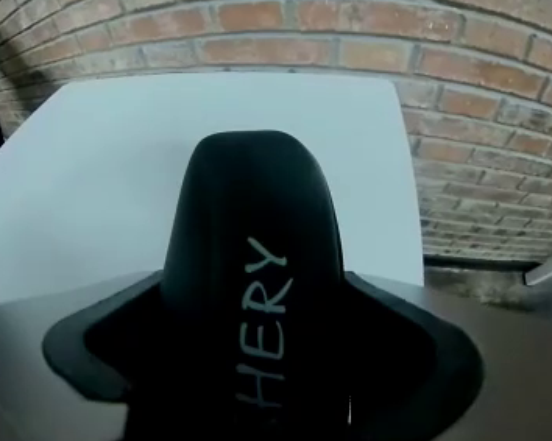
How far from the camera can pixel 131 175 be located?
0.267m

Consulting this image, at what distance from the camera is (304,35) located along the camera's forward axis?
274 millimetres

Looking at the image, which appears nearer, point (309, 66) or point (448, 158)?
point (309, 66)

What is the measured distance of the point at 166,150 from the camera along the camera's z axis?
0.281m

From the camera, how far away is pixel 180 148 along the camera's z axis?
280 millimetres

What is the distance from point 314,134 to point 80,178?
332 mm

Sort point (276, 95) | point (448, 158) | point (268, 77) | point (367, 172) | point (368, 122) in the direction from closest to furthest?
point (367, 172), point (368, 122), point (276, 95), point (268, 77), point (448, 158)

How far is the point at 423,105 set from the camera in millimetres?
335

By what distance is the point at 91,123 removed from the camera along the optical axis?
32.7cm

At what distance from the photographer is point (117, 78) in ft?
1.300

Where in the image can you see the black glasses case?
(251, 212)

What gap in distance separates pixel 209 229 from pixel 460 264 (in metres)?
1.049

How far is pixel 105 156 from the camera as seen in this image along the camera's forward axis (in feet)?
0.939

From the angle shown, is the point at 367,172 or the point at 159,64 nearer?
the point at 367,172

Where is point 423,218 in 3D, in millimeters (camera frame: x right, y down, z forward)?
(419, 11, 636)

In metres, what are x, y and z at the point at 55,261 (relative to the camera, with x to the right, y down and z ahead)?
(-0.254, 0.063, 0.218)

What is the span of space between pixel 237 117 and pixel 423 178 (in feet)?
1.439

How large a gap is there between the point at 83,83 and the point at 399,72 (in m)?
0.710
